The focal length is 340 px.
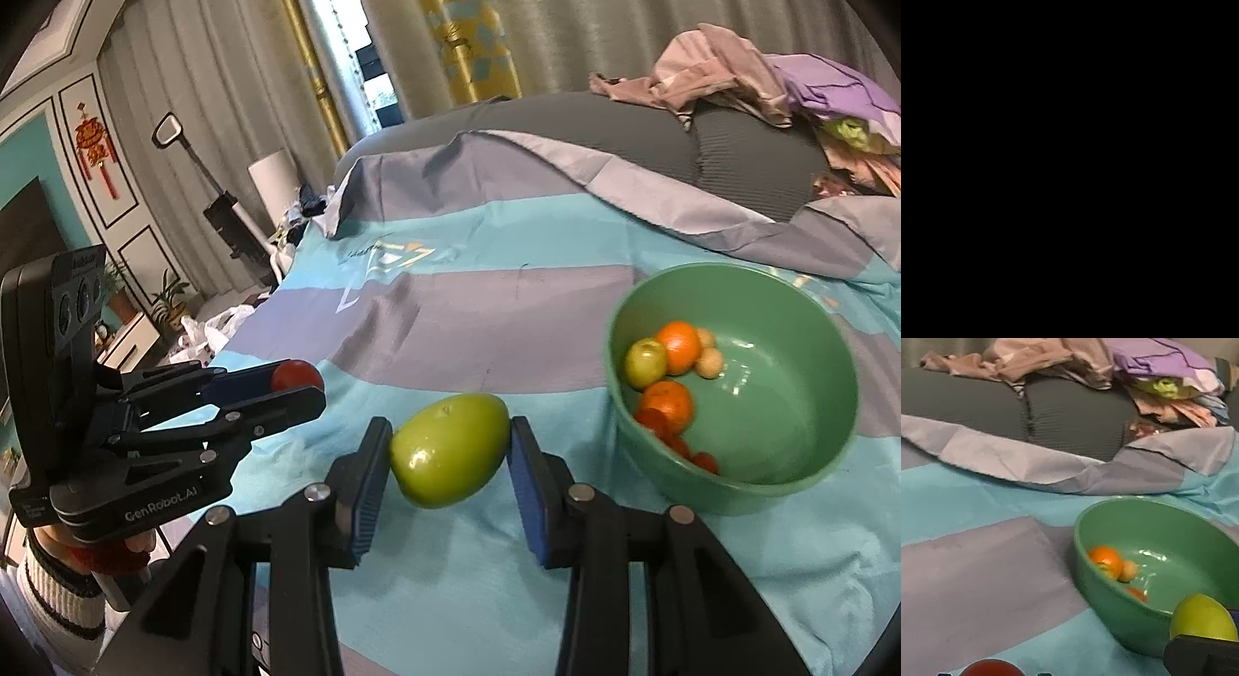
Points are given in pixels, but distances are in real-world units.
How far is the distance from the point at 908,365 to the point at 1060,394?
53.5 centimetres

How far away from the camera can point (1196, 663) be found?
0.387ft

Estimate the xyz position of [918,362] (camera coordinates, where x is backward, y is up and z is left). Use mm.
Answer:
(-906, 473, 425)

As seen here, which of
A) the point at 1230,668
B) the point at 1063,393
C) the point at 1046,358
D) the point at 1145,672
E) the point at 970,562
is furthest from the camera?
the point at 1063,393

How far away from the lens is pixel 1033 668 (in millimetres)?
250

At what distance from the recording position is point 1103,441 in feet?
2.401

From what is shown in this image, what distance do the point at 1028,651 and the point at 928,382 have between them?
1.724 feet

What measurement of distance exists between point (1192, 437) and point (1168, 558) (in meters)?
0.391

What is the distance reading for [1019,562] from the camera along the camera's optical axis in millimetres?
353

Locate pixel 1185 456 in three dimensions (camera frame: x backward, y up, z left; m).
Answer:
(-0.714, 0.123, -0.257)

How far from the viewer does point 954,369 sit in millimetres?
598

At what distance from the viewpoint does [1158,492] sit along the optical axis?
2.142 ft

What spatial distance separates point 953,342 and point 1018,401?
481mm

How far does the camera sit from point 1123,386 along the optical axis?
0.789 m

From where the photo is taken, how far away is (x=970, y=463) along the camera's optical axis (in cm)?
54.7

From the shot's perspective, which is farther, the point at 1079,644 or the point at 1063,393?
the point at 1063,393

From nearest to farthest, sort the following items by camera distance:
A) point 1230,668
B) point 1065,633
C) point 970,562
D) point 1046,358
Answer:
point 1230,668 → point 1065,633 → point 970,562 → point 1046,358

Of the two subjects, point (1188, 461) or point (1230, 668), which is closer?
point (1230, 668)

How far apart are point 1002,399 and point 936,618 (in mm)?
471

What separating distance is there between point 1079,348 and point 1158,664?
1.967 feet

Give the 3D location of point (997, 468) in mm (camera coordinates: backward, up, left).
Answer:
(-561, 67, 120)

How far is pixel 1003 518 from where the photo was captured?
45.7 cm

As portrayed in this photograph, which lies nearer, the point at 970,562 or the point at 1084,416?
the point at 970,562
